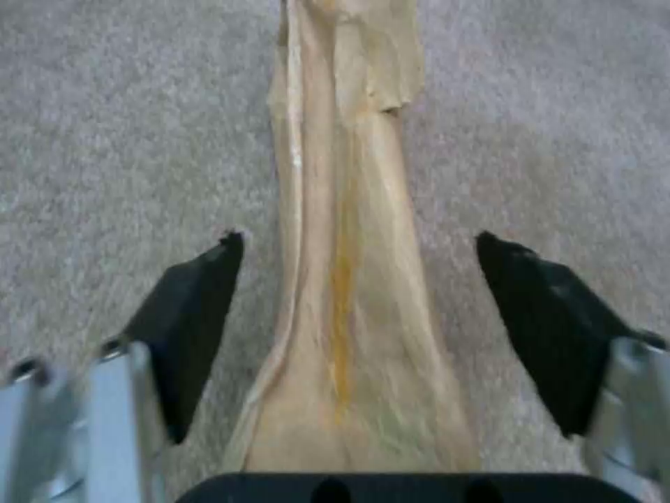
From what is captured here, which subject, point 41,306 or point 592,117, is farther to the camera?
point 592,117

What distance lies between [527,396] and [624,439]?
0.103 m

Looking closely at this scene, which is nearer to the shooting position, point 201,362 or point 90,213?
point 201,362

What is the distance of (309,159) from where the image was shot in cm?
15.4

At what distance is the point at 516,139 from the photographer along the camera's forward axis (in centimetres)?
22.9

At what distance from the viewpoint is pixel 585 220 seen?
22.0 centimetres

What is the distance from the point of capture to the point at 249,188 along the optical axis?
0.171 m

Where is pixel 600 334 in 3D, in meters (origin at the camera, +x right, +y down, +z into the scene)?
(0.064, 0.015, 0.081)

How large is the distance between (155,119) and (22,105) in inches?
2.20

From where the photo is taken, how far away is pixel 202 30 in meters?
0.197

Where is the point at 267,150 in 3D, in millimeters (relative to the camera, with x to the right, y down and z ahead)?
(-36, -40, 181)

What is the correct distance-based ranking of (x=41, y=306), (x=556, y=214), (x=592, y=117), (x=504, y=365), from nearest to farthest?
(x=41, y=306)
(x=504, y=365)
(x=556, y=214)
(x=592, y=117)

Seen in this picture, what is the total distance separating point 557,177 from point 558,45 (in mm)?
112

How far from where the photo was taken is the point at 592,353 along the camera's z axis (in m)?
0.081

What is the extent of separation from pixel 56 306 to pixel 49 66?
96 mm

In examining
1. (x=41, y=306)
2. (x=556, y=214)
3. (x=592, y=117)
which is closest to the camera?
(x=41, y=306)

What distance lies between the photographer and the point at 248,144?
0.179 m

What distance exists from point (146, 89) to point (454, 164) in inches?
6.90

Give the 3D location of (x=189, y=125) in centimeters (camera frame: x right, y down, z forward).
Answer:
(-7.5, -4.9, 17.5)

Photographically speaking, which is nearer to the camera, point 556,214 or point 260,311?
point 260,311

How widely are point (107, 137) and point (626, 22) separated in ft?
1.425

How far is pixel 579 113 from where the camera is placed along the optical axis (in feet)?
0.841

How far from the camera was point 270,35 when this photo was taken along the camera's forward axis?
20.8 cm
